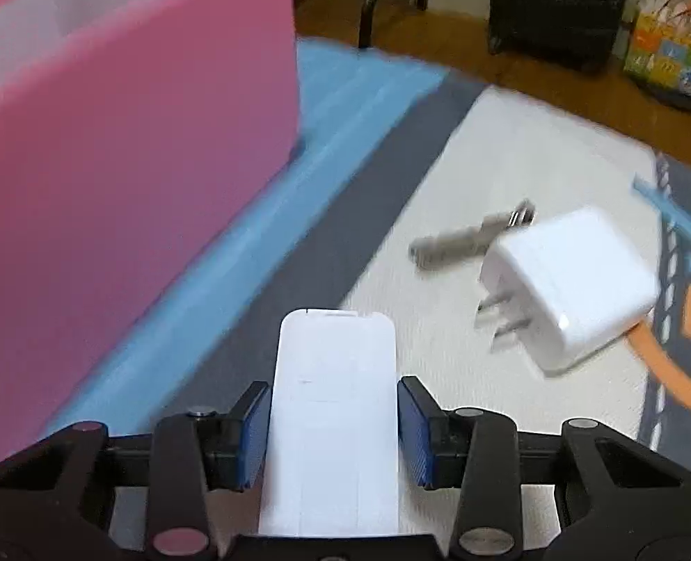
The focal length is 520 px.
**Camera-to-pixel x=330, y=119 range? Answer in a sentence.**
The range from the camera to pixel x=330, y=119 is 288 millimeters.

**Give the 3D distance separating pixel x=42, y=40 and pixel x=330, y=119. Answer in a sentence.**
The actual distance between pixel x=42, y=40 and pixel x=330, y=119 is close to 210 millimeters.

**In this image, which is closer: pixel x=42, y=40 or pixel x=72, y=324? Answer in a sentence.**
Of pixel x=42, y=40 and pixel x=72, y=324, the shallower in depth is pixel x=72, y=324.

